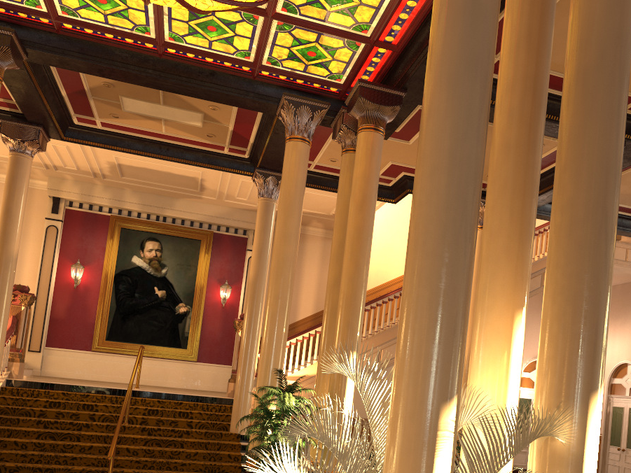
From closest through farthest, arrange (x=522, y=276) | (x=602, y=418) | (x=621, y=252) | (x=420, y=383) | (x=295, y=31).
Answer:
(x=420, y=383) → (x=522, y=276) → (x=295, y=31) → (x=621, y=252) → (x=602, y=418)

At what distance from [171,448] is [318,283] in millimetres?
7682

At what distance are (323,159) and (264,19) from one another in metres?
4.41

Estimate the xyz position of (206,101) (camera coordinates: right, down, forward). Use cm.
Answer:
(-170, -206, 1020)

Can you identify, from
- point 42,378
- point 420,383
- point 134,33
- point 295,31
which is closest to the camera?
point 420,383

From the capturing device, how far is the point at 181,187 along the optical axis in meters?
15.2

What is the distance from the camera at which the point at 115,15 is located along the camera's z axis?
8187mm

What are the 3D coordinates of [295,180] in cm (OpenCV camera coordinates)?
(-28, -75, 879)

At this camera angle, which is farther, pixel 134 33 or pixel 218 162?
pixel 218 162

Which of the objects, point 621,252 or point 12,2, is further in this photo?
point 621,252

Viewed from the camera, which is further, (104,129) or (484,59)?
(104,129)

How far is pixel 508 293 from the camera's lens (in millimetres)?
3883

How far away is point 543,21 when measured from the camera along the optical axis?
14.2 ft

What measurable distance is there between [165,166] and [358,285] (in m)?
7.47

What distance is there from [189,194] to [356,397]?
6.60 metres

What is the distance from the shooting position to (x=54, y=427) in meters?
10.3

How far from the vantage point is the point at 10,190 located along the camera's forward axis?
1106 cm

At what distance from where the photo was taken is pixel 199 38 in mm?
8428

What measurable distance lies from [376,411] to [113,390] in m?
9.60

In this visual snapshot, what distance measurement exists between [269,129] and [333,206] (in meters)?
4.99

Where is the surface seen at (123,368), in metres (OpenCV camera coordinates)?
(-4.78, 3.32, 15.39)

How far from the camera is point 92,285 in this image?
618 inches

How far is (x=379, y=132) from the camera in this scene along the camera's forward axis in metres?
8.31
